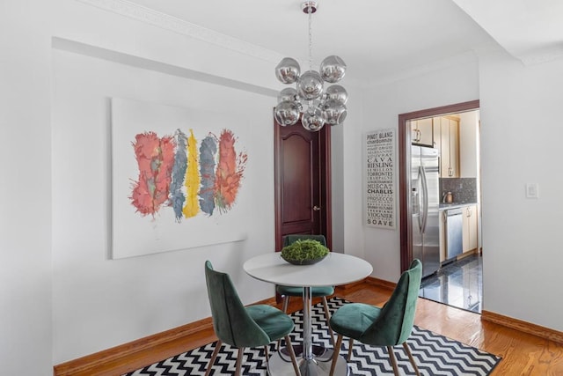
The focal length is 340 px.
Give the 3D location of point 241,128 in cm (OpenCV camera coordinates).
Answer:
(-38, -56, 318)

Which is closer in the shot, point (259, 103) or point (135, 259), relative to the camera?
point (135, 259)

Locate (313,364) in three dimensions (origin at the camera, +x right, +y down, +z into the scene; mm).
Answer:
(219, 1199, 2301)

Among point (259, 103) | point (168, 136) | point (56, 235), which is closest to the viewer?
point (56, 235)

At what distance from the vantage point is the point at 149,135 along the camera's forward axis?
2611 mm

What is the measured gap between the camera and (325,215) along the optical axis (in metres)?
4.09

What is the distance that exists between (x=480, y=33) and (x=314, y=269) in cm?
241

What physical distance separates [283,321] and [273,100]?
2.24 metres

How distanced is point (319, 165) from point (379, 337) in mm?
2516

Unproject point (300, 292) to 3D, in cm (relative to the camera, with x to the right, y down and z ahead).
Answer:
(14, 80, 258)

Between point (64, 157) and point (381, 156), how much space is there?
3.20 meters

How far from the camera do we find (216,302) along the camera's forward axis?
6.11ft

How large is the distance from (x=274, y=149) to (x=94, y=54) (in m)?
1.76

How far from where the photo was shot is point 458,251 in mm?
5102

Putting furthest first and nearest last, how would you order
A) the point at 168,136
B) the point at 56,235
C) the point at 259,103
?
the point at 259,103 → the point at 168,136 → the point at 56,235

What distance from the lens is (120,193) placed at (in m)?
2.47

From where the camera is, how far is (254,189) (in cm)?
333

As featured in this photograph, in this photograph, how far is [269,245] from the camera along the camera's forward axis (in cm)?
348

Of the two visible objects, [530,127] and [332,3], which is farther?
[530,127]

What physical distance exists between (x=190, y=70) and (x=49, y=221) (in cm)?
147

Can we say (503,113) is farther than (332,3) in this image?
Yes

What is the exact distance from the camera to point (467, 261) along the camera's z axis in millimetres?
5238

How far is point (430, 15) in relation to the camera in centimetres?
251
